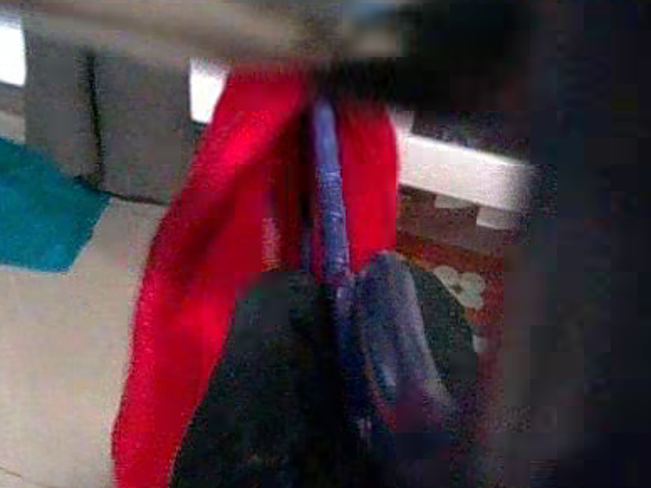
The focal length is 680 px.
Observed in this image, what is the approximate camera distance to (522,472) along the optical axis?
0.222 ft

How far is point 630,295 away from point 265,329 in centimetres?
3.5

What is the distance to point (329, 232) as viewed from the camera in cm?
9.8

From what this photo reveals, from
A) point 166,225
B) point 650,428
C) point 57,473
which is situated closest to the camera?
point 650,428

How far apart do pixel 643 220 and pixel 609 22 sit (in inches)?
0.74

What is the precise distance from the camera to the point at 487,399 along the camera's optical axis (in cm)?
7.1

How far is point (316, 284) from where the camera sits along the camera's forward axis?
0.08m

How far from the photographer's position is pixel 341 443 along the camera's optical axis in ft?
0.21

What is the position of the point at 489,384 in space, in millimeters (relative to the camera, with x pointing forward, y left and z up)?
(72, -17, -15)

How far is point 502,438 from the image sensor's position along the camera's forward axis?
6.9 cm

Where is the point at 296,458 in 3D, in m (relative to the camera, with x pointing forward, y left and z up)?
(0.061, 0.003, -0.019)

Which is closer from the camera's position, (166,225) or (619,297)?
(619,297)

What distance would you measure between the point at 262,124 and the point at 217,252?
0.074 ft

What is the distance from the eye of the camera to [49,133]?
1.04 meters

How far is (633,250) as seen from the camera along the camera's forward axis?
0.05m

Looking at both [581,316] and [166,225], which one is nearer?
[581,316]
